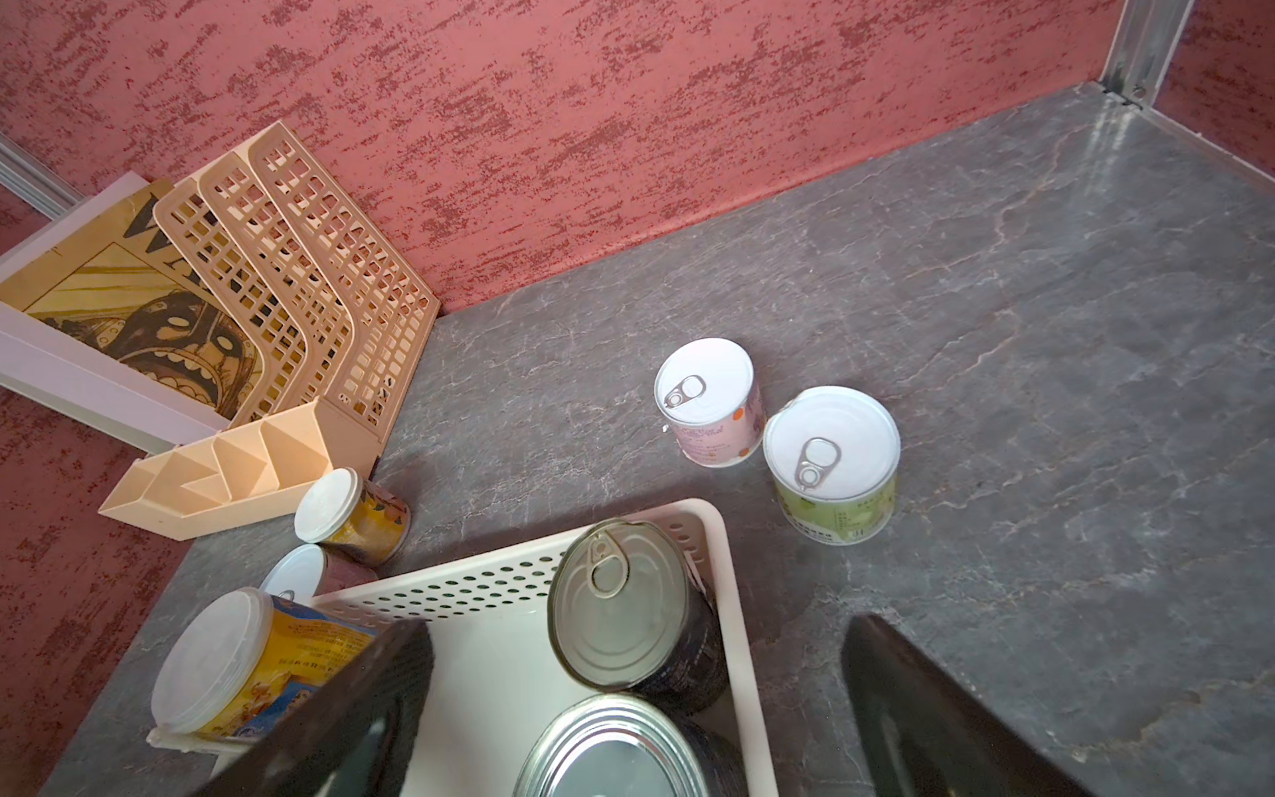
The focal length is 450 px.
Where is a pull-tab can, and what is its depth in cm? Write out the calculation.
Location: (706, 386)
Edge pixels: (664, 415), (758, 390)
Size in pixels = sqrt((758 - 664)^2 + (415 - 390)^2) = 97 px
Physical size ≈ 7.0 cm
Distance = focal length * physical size / size in pixels = 450 * 7.0 / 97 = 32.5 cm
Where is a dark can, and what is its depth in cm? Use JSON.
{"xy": [635, 629], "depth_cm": 20.4}
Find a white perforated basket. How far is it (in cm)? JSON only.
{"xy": [502, 687], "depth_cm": 32.0}
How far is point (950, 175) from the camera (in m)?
0.441
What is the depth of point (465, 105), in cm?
50.5
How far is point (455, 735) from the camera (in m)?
0.314
